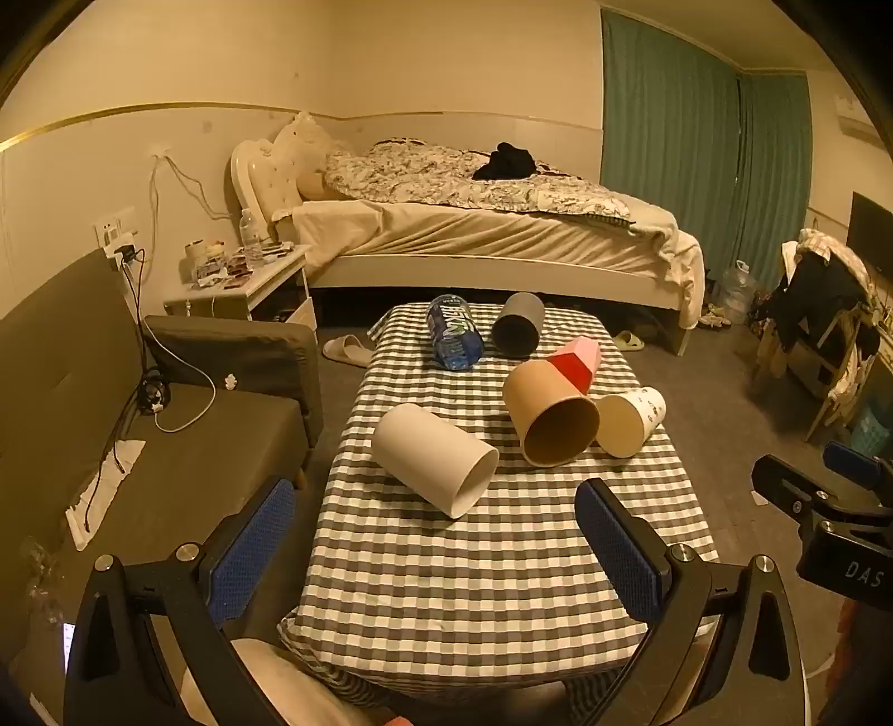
spatial distance the dark sofa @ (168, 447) to the grey cup @ (519, 324) (m) = 0.75
spatial distance the pink faceted cup @ (578, 361) to the checkered table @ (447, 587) (m) = 0.28
spatial distance the white cup @ (436, 458) to the bed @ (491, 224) (m) = 1.17
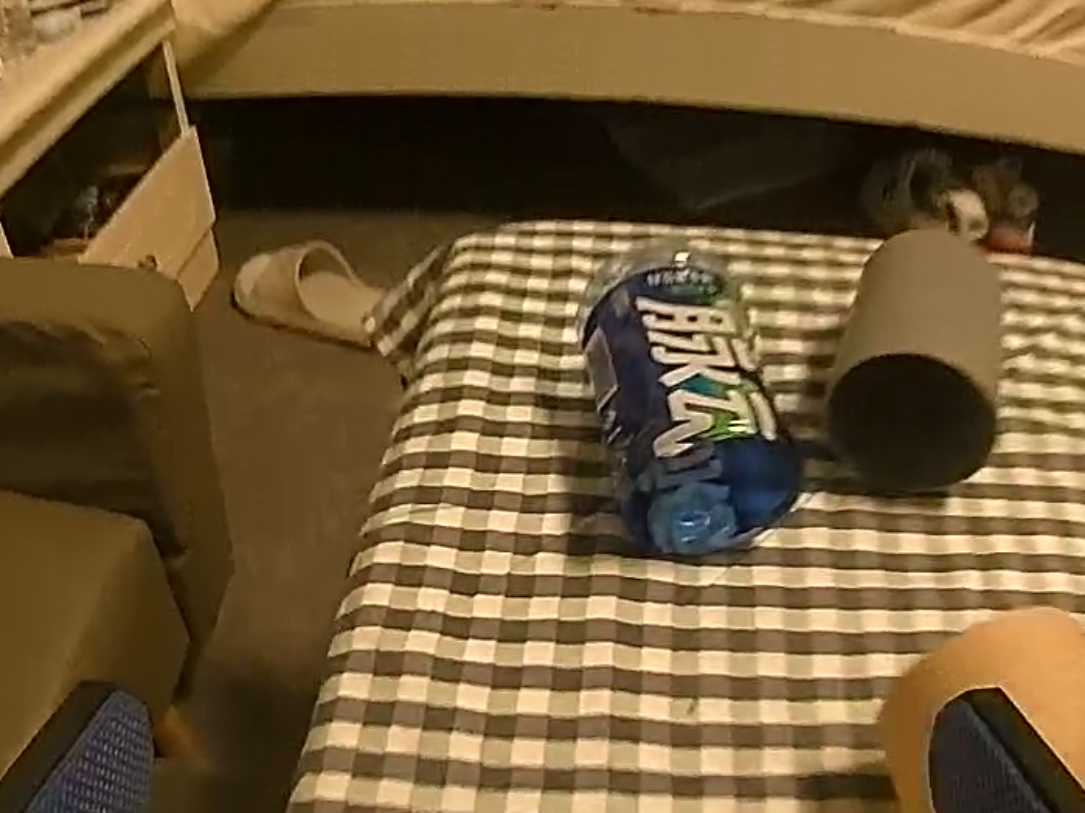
spatial distance the tan cup @ (1070, 675) to the grey cup @ (916, 363) (m) = 0.15
